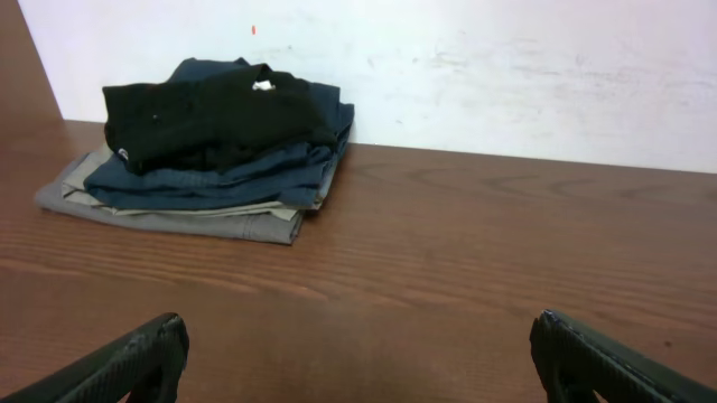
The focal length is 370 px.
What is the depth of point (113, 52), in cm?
54.4
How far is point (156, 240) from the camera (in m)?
0.368
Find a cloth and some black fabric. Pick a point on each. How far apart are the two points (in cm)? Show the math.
Cloth: pixel (260, 227), depth ≈ 36.5 cm
Black fabric: pixel (203, 124), depth ≈ 37.6 cm
Offset across the image ≈ 12.3 cm
Depth offset = 37.6 - 36.5 = 1.1 cm
Total distance = √(offset across the image² + depth offset²) = √(12.3² + 1.1²) = 12.3 cm
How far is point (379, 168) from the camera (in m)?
0.533
